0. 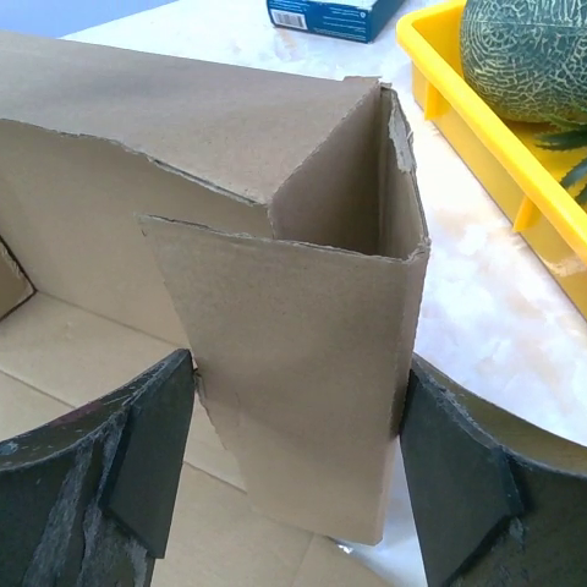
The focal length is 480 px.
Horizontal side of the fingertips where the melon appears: right
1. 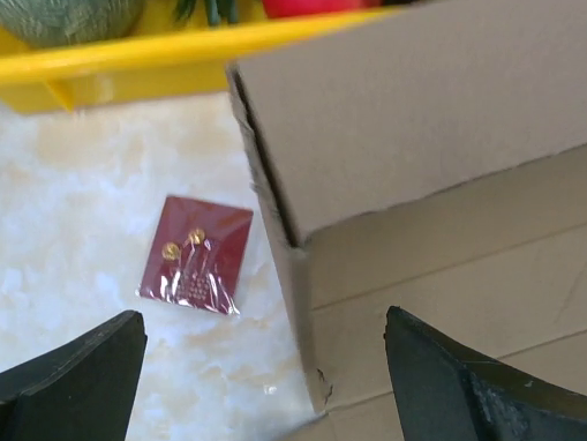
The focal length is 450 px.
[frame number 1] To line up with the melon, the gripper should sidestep left.
